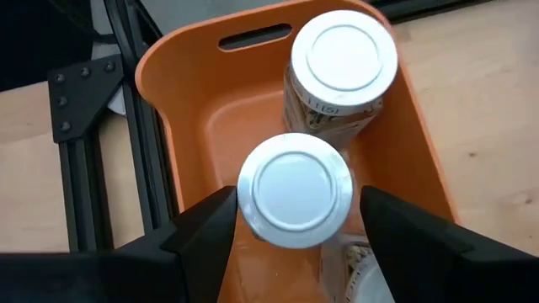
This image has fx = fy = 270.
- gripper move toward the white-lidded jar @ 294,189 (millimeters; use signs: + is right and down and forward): (-2, -8, -5)
